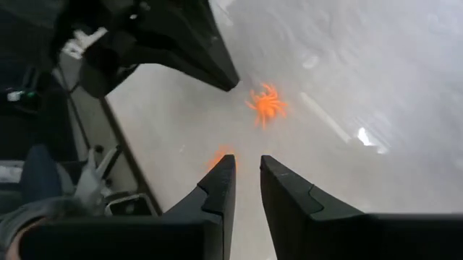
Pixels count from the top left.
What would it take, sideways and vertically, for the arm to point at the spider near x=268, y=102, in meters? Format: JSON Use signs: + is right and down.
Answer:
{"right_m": 0.02, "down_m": -0.01}
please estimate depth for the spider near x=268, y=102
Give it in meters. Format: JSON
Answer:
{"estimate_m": 0.18}
